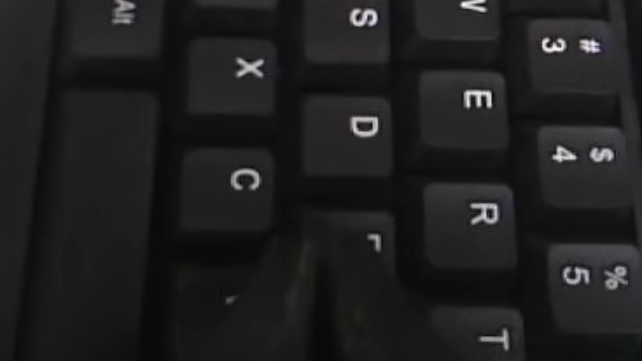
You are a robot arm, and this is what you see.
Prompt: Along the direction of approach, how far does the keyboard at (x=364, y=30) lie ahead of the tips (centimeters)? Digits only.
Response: 4.0

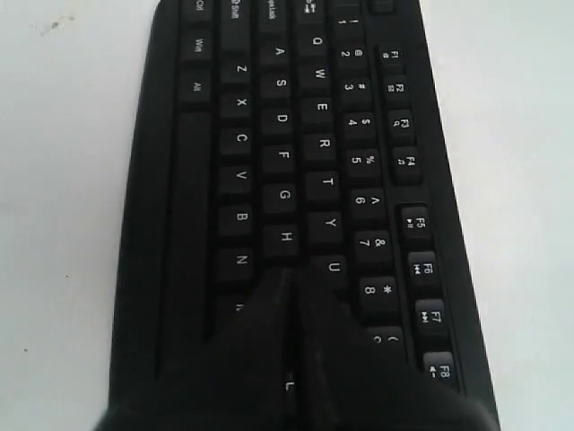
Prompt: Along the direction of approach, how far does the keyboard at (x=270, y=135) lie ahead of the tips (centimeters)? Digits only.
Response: 9.9

